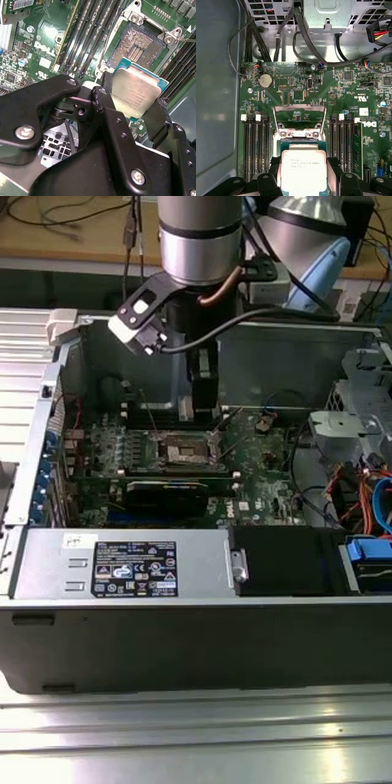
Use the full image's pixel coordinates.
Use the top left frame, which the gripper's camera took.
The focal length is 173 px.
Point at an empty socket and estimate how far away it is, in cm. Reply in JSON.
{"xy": [140, 45], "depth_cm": 20.4}
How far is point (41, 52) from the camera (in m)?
0.214
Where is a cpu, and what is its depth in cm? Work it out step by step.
Location: (136, 92)
Edges: (112, 79), (153, 103)
Apparent span = sqrt((153 - 112)^2 + (103 - 79)^2) = 48 px
Physical span: about 4.2 cm
Distance = focal length * physical span / apparent span = 173 * 4.2 / 48 = 15.1 cm
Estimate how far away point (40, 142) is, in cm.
6.2
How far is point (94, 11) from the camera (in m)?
0.185
